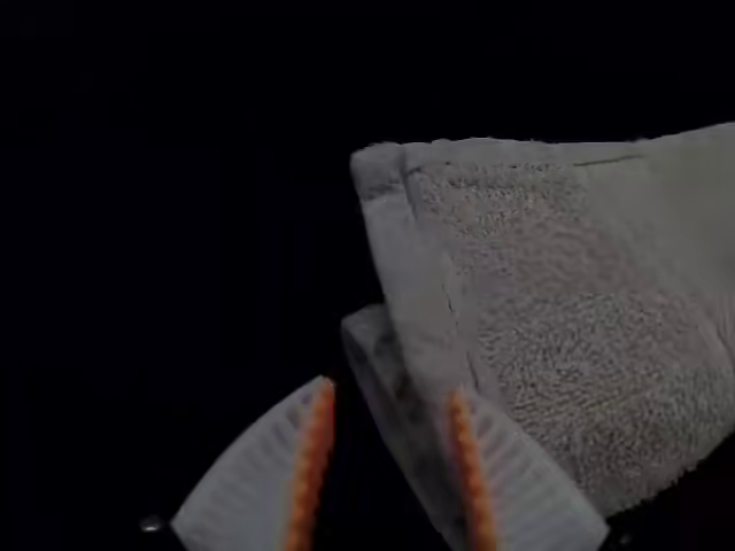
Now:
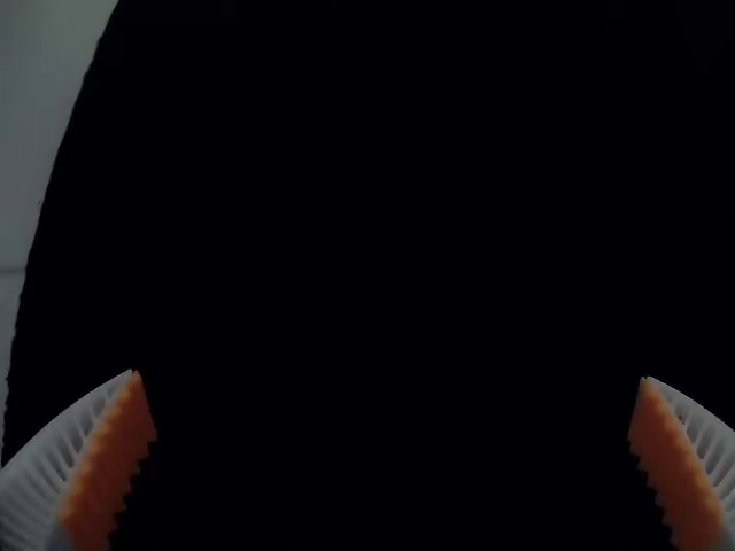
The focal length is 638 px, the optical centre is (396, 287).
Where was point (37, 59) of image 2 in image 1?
out of view
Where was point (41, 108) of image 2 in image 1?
out of view
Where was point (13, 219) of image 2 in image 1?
out of view
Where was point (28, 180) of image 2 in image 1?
out of view
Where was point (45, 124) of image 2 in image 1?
out of view
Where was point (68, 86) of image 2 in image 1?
out of view
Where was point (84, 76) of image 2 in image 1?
out of view
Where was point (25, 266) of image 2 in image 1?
out of view
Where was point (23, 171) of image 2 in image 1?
out of view
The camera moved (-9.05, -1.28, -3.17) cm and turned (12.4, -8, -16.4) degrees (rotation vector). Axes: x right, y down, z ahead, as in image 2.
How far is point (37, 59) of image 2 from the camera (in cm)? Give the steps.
In image 1: out of view, so can't triangulate
Estimated depth ≈ 36.3 cm
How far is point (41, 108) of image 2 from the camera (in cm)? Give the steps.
In image 1: out of view, so can't triangulate
Estimated depth ≈ 33.0 cm
